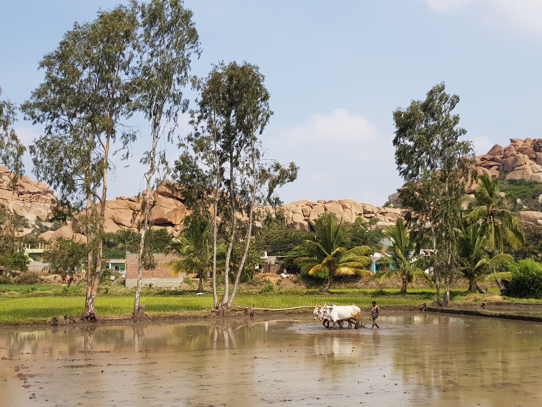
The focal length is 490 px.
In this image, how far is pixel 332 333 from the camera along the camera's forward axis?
761 inches

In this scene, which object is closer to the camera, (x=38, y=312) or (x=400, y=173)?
(x=38, y=312)

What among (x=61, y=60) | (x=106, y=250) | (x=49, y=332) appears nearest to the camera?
(x=49, y=332)

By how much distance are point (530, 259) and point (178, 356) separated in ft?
103

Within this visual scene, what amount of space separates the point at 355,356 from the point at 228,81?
17.2 meters

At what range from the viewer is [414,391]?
31.0 feet

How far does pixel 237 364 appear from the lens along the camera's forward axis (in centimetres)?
1240

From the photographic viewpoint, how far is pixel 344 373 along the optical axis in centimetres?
1125

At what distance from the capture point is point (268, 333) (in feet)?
63.3

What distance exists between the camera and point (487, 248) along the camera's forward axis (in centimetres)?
3853

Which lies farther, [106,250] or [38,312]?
[106,250]

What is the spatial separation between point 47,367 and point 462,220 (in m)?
34.6

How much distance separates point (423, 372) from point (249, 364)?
13.8 feet

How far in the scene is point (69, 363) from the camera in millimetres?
12664

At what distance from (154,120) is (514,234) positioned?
96.3 ft

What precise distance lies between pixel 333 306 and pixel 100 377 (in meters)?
11.8

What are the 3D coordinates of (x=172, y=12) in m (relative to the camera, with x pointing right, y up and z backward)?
(-5.03, 9.74, -25.25)

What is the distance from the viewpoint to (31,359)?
13.3m

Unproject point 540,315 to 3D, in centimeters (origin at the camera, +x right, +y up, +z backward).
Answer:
(1294, -537, -2378)

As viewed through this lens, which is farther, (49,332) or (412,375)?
(49,332)

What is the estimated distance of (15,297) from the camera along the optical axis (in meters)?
36.1

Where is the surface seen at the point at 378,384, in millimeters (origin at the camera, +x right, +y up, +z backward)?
(2204, -3696, -10133)

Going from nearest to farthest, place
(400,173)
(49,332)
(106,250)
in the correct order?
(49,332) < (400,173) < (106,250)
